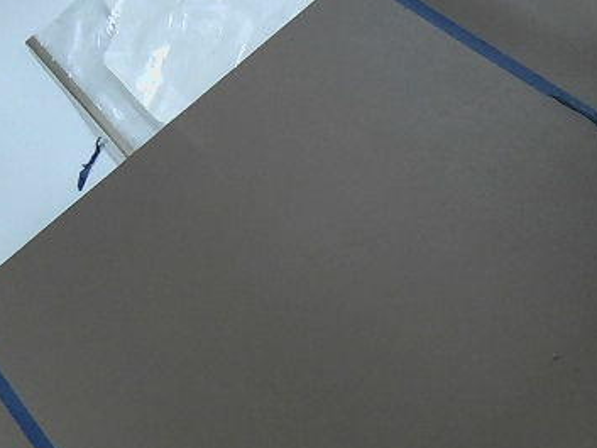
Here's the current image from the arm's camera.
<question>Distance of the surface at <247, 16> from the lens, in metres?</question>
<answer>About 0.782 m</answer>
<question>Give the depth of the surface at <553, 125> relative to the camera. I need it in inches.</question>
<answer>About 20.7 in</answer>
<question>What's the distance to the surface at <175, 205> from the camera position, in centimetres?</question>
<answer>About 56.1 cm</answer>
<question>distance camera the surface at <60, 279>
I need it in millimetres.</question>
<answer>About 552 mm</answer>
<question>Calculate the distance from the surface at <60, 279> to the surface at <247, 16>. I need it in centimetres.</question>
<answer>About 35.4 cm</answer>
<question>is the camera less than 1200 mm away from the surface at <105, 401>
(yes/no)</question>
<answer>Yes</answer>
